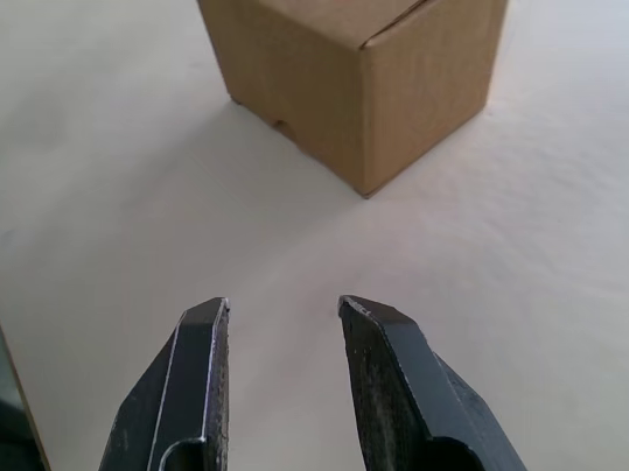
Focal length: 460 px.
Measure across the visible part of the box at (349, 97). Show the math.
Physical size ≈ 13.1 cm
Opposite edges: (232, 97), (486, 97)
Size in the image = 486 - 232 = 254 px
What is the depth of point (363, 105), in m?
0.169
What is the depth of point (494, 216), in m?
0.190
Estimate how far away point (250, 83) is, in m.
0.234
